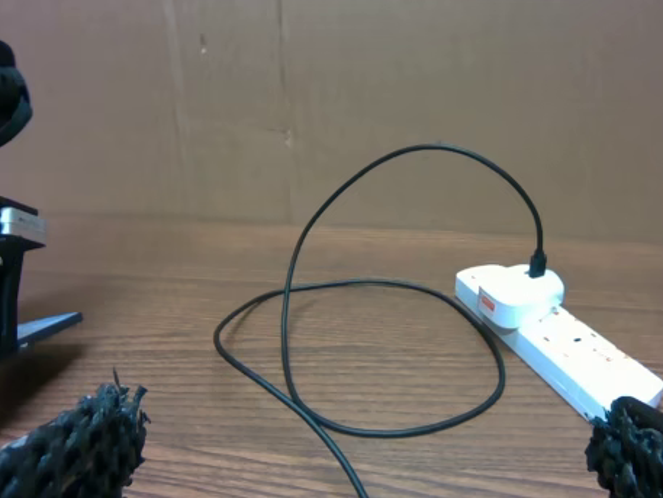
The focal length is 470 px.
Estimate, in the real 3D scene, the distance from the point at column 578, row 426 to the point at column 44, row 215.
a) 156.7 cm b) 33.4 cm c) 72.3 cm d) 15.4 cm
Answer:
c)
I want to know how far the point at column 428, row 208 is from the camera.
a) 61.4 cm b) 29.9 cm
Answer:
a)
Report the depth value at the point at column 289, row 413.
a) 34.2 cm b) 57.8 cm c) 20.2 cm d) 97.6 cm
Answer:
a)
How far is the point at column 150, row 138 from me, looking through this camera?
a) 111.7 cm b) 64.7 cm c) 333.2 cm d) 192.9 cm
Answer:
b)
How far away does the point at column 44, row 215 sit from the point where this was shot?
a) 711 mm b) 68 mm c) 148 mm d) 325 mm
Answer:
a)
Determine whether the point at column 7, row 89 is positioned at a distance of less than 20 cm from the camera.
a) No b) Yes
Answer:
a)
